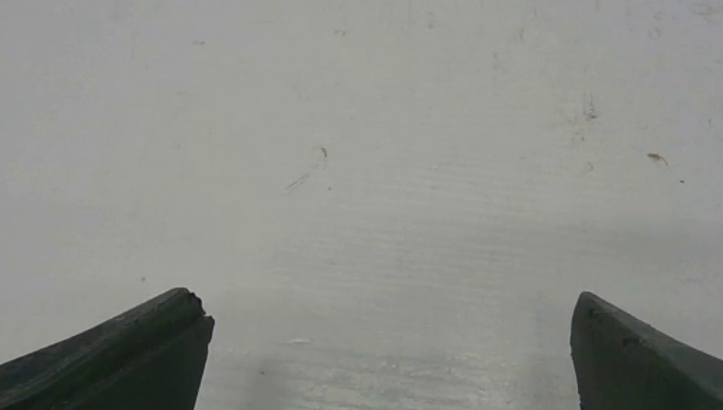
Tell me the distance from the viewpoint to the point at x=709, y=118. In centimeters, please.

21.2 cm

Does the point at x=165, y=308 lie beyond 19 cm of the camera? Reply YES or NO.

NO

From this vantage point, how far off is the point at x=47, y=202 in centimeters?

22.3 cm

I'd like the distance from the camera to the point at x=706, y=172. In centimeters, please.

20.2 cm

